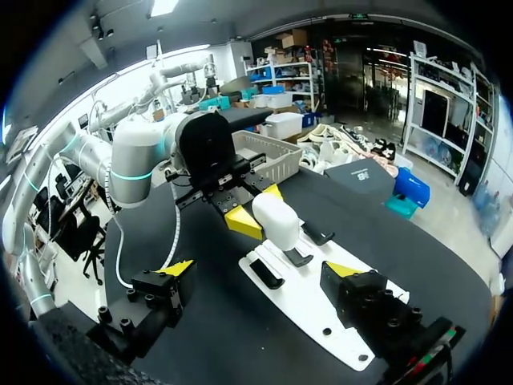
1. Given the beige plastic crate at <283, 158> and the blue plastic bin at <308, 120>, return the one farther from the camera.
The blue plastic bin.
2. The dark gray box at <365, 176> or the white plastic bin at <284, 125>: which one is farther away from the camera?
The white plastic bin.
